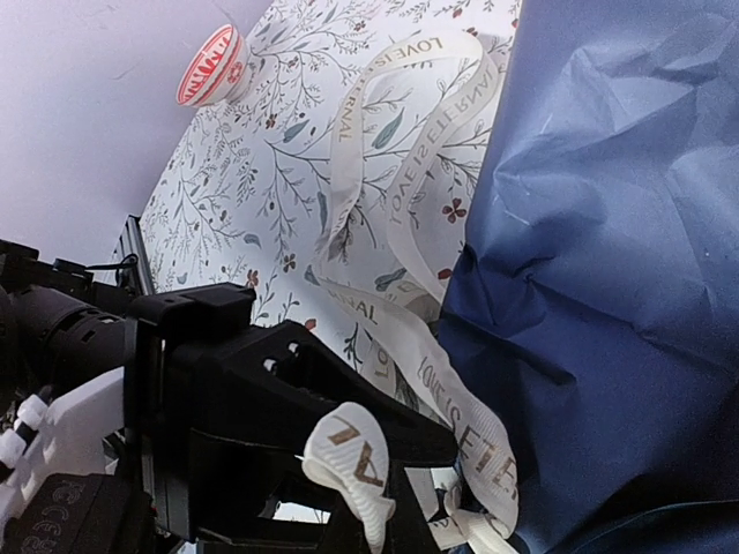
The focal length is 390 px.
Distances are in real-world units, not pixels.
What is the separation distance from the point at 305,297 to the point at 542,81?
0.666ft

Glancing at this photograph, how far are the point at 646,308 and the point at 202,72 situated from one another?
52.8 centimetres

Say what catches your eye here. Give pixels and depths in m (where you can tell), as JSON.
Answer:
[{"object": "ribbon", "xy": [404, 335]}, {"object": "paper", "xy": [624, 231], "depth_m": 0.107}]

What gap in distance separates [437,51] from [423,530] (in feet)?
0.924

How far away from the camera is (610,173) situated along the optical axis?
0.343 feet

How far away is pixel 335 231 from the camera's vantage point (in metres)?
0.264

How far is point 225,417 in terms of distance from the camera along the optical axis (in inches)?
3.77

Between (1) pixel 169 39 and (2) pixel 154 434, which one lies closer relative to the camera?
(2) pixel 154 434

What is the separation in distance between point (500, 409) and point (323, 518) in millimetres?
152

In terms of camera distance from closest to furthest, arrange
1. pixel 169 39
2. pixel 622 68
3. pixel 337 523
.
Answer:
pixel 337 523 < pixel 622 68 < pixel 169 39

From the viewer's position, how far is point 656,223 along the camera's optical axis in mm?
100

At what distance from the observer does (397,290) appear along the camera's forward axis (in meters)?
0.222

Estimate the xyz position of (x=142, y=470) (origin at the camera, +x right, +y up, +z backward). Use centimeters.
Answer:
(-7.2, -6.2, -9.9)

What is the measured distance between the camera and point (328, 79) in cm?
32.0

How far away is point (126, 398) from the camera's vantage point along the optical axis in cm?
9.6

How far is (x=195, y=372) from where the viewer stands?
95mm

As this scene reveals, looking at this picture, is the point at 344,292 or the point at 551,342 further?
the point at 344,292

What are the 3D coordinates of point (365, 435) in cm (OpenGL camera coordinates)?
(-0.1, -3.8, -8.8)
